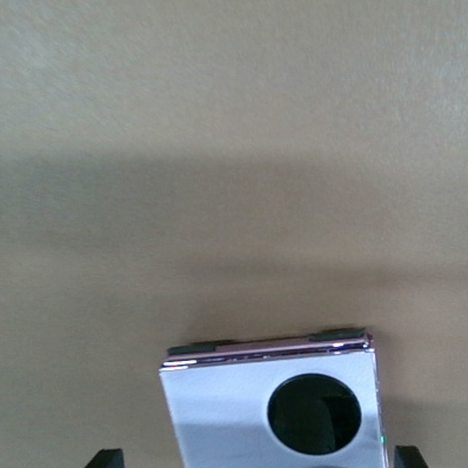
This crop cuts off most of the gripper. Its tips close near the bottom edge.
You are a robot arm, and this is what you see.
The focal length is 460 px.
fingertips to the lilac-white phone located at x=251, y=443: 0.006 meters
